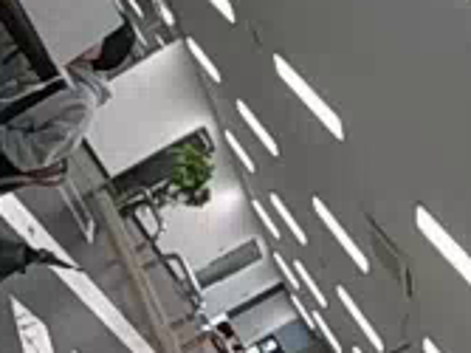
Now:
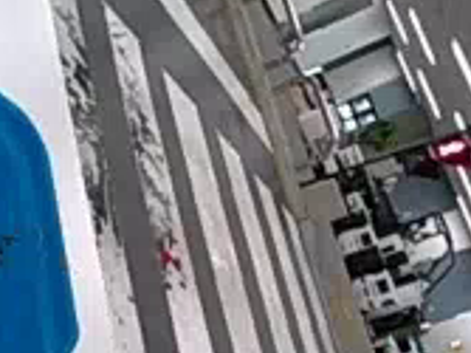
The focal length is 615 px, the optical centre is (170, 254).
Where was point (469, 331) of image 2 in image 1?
out of view
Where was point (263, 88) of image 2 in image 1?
[173, 347]
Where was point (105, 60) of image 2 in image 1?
out of view
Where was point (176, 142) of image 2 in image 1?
out of view
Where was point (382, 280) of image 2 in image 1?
out of view
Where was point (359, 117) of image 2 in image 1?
out of view
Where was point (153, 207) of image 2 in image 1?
out of view
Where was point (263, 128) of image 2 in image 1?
out of view
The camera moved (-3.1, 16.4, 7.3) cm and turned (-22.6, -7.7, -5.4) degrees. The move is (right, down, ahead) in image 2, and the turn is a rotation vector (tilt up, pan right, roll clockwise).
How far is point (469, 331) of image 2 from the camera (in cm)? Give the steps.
Same point in image 1: out of view, so can't triangulate
Depth by eye ≈ 962.8 cm
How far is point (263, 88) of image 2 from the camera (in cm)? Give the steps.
Same point in image 1: (173, 347)
Lens distortion: small
With the camera's turn undone = (173, 347) rotated by (22.6, 7.7, 5.4) degrees = (261, 104)
Shift in y = 104 − 88 = 16 px
Pixels from centre = 104 − 254 = -150 px
Depth = (focal length × move down − pixels from centre × move ahead) / shift = (615 × 16.4 − (-150) × 7.3) / 16 = (10086 − (-1095)) / 16 = 11181 / 16 = 698.8 cm
